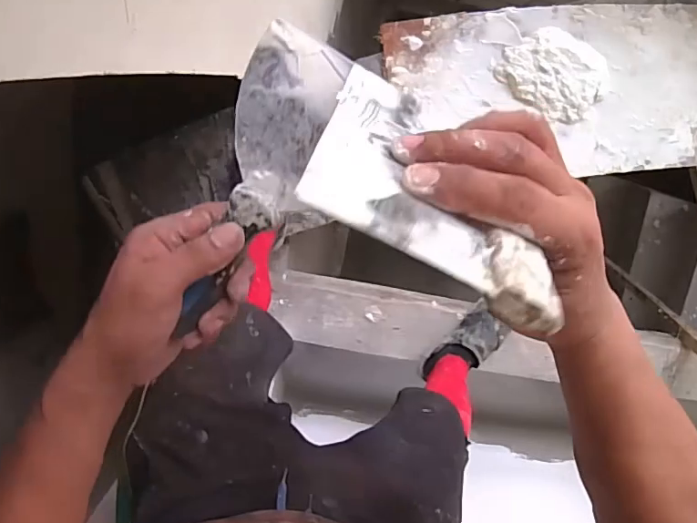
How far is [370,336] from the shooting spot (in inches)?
51.72

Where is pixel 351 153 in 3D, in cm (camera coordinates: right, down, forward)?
(0.1, -4.7, 24.0)

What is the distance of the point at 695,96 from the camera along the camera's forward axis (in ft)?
3.360

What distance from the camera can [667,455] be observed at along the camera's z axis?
0.294m

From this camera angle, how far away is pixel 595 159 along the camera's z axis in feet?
3.578

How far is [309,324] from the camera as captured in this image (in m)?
1.256

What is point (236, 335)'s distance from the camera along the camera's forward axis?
67.9cm

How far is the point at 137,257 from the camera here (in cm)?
32.3

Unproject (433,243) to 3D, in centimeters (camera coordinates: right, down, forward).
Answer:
(3.2, -0.7, 21.1)

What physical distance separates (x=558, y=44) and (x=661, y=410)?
933 mm

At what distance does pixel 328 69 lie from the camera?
35.8 centimetres

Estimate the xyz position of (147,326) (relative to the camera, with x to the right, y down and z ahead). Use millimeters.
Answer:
(-120, 38, 318)

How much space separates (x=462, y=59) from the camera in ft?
3.481
